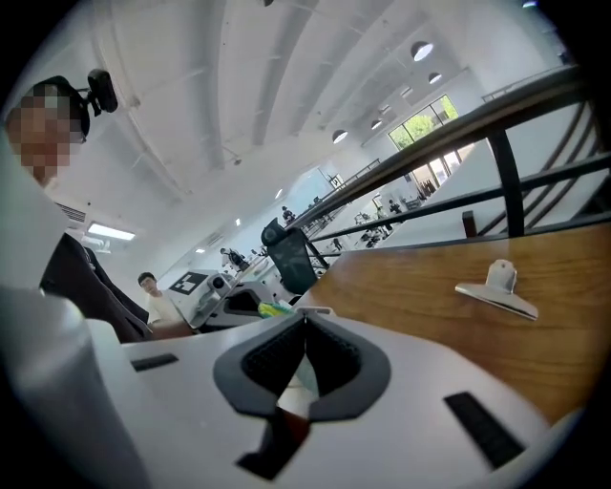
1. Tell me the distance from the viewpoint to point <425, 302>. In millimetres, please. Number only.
254
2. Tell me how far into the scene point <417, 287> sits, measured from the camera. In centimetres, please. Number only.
30.2
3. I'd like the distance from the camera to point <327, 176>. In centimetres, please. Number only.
559.0
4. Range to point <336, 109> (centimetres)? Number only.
391.3
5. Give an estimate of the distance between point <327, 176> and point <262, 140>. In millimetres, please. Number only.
2917
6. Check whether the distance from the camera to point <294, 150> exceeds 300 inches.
no
